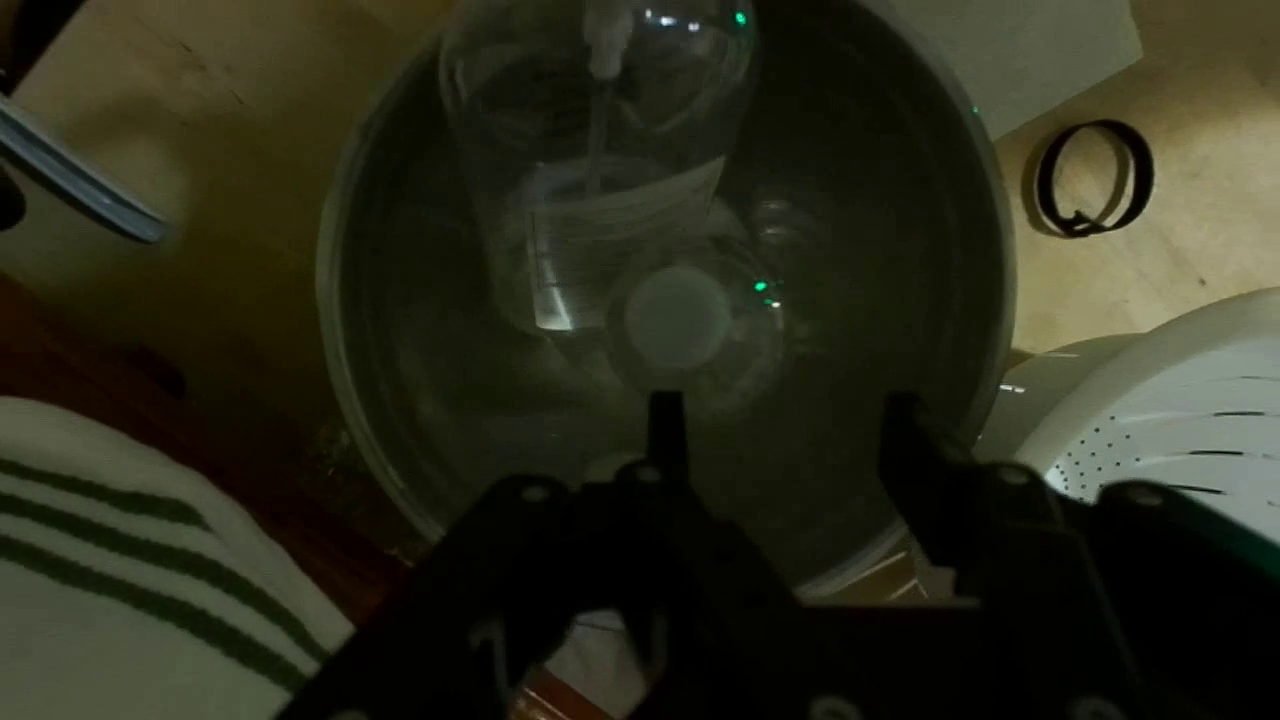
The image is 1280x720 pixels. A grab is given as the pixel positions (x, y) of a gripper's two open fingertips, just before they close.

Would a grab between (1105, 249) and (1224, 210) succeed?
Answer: No

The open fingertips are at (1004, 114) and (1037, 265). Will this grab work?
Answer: No

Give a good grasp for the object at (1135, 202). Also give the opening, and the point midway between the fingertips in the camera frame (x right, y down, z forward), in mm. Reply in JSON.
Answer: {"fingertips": [[1033, 206], [1156, 173]], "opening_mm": 71, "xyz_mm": [248, -95, 405]}

